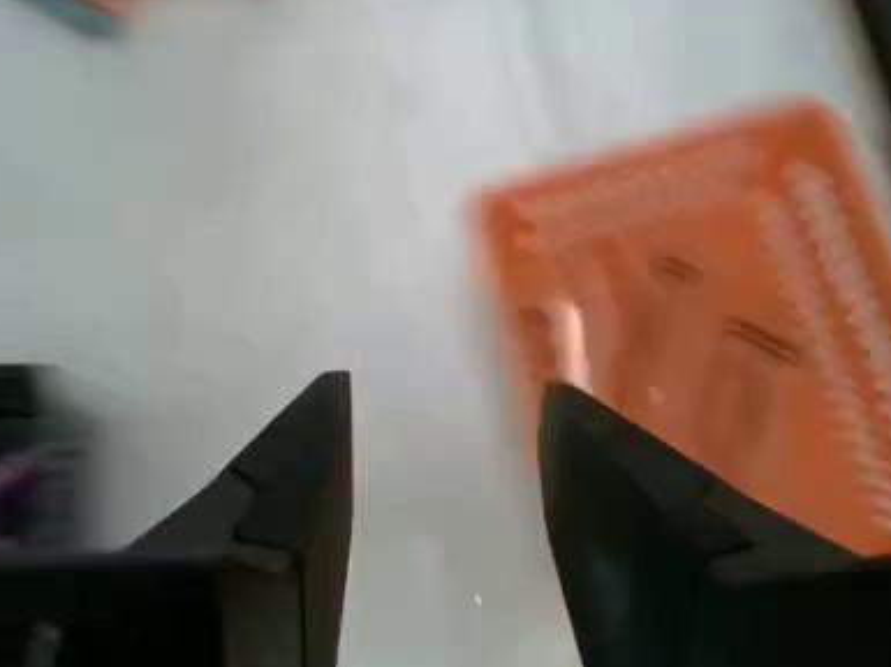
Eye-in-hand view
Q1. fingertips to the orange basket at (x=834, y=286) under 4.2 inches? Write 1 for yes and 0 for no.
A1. 0

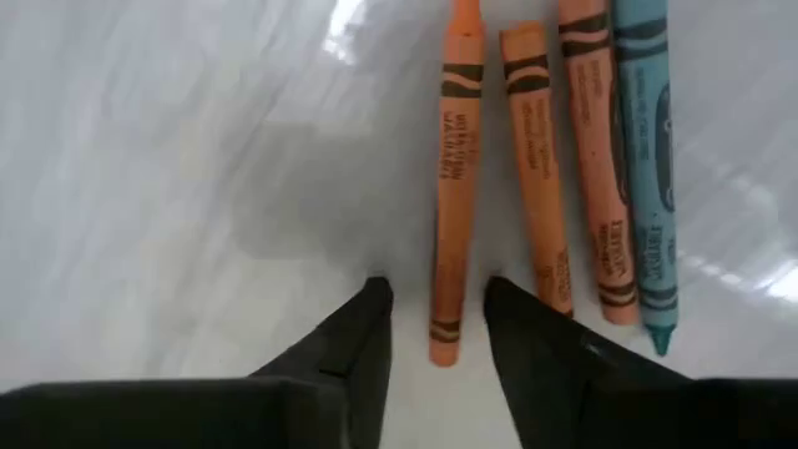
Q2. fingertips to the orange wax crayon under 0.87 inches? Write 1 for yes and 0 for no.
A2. 0

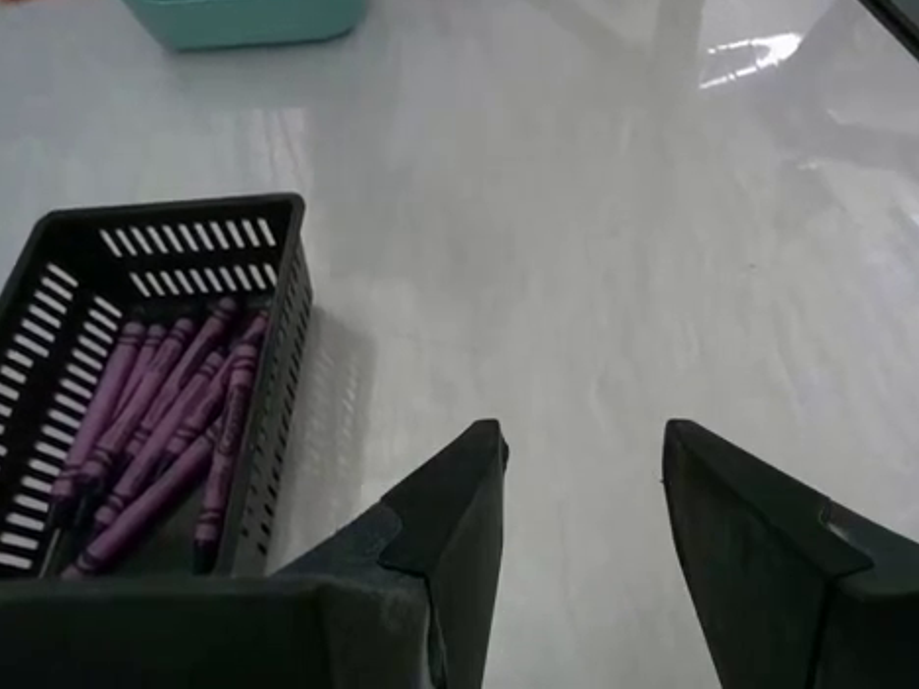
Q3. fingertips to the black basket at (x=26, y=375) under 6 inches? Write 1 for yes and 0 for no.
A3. 0

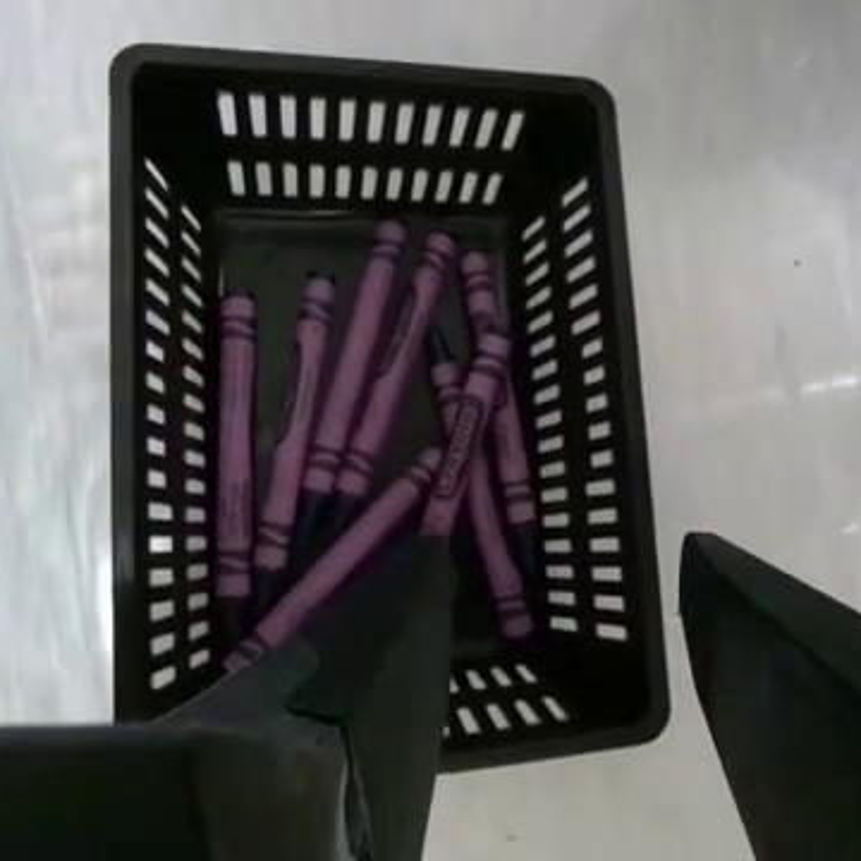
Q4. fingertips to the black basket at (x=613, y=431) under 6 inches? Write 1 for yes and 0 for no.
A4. 1

